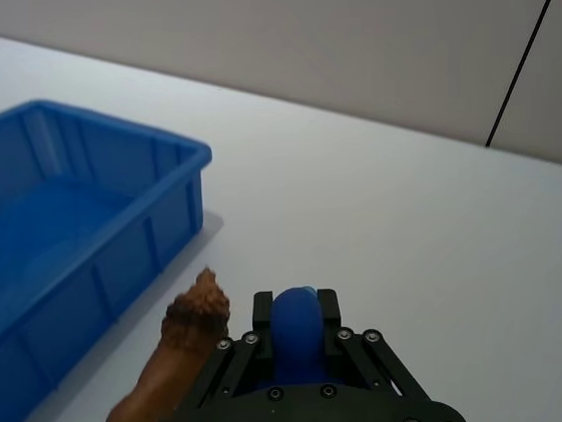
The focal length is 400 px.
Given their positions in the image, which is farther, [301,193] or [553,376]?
[301,193]

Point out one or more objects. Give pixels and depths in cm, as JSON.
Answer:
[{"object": "blue doll", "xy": [299, 330], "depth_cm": 15.0}]

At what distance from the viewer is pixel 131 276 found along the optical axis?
0.253m

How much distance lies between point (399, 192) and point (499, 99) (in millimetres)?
178

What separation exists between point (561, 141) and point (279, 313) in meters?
0.441

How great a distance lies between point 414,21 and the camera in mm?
422

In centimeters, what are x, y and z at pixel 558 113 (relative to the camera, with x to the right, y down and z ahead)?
(30.3, -10.6, 42.2)

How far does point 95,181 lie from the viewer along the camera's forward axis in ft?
1.160

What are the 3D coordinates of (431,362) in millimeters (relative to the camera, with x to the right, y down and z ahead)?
(94, 95, 247)

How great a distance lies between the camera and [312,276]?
0.979ft

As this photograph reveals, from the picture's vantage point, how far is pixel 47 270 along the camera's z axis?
0.930 feet

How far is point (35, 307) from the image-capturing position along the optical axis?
178 millimetres

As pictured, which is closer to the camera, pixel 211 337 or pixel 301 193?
pixel 211 337

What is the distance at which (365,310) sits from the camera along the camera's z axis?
0.276 metres

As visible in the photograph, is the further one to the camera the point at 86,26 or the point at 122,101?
the point at 86,26

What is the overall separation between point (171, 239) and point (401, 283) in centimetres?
17.3

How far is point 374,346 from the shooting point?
14.0 centimetres

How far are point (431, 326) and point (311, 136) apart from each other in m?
0.257
